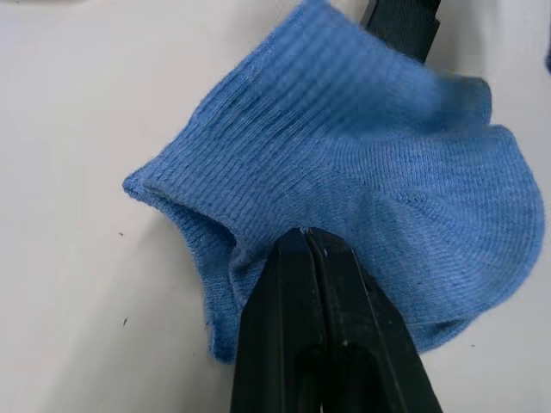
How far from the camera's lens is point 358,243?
0.310 feet

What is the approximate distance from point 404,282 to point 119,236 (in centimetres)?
8.9

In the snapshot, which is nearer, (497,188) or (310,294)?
(310,294)

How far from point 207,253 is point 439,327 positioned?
0.228ft

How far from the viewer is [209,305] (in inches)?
3.65

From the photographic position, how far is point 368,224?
0.10 meters

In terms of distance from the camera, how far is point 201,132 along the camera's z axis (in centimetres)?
7.7

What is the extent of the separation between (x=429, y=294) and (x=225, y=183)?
0.06 metres

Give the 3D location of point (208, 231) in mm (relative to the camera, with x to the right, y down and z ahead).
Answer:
(-17, 7, 88)

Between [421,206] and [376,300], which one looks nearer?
[376,300]

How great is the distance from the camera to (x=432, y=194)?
94 mm

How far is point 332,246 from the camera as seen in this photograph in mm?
75

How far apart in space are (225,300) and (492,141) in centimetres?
8.5

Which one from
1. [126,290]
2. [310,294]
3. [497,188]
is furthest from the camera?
[126,290]

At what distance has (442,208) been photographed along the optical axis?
0.09 meters

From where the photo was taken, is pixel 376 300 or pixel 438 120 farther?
pixel 438 120

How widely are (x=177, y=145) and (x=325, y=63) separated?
0.04 meters

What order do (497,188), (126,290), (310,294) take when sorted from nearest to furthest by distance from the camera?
(310,294), (497,188), (126,290)

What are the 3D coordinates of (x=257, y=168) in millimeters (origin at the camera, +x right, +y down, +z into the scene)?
(-4, -9, 89)

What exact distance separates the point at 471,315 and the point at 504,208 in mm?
28

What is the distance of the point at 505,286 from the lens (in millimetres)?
82

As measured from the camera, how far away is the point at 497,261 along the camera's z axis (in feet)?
0.27

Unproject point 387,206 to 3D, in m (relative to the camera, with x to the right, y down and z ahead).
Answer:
(0.032, 0.001, 0.095)
